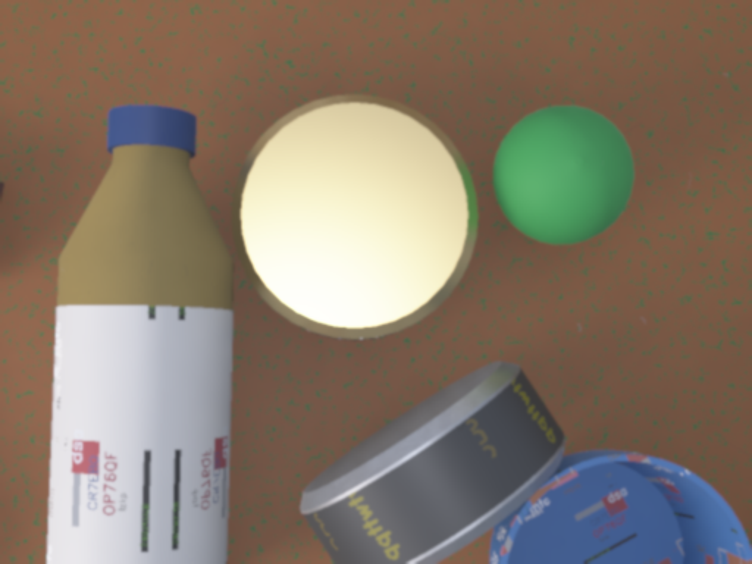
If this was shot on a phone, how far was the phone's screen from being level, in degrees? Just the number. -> 4
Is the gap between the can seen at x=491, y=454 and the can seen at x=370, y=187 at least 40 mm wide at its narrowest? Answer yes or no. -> no
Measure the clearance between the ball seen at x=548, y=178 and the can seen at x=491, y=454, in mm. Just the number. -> 46
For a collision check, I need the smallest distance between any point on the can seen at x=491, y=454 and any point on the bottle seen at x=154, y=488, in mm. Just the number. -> 26
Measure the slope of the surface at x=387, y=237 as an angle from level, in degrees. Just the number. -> 0
